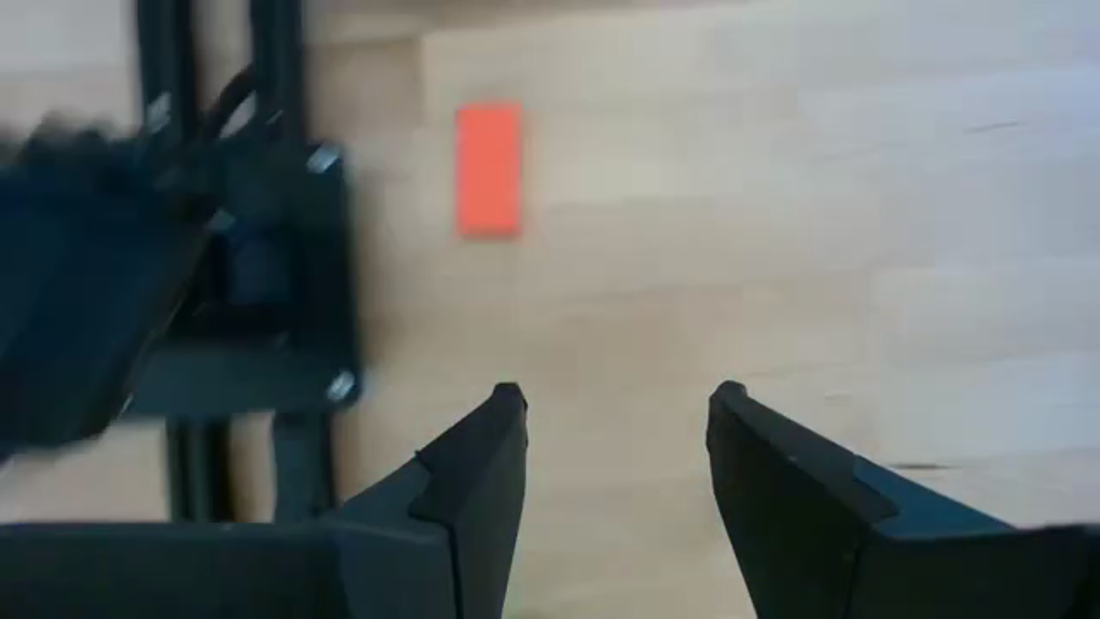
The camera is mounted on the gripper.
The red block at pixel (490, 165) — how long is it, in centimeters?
around 6.4 cm
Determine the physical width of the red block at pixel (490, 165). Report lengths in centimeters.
around 3.1 cm
